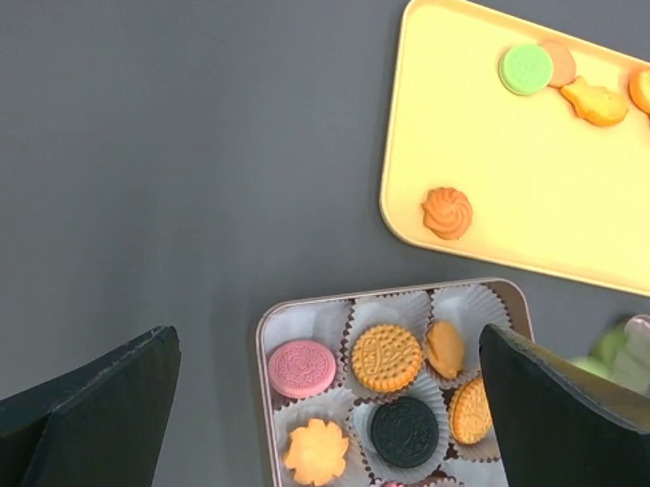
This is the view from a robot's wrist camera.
The green cookie near (526, 67) should sit in the middle of the final image. Adding canvas is not allowed, only trimming: which side, right or left?
left

Suppose the round orange cookie near (387, 351) is rotated so it points at the green cookie near (526, 67). Does it then point right or left in the camera's view?
right

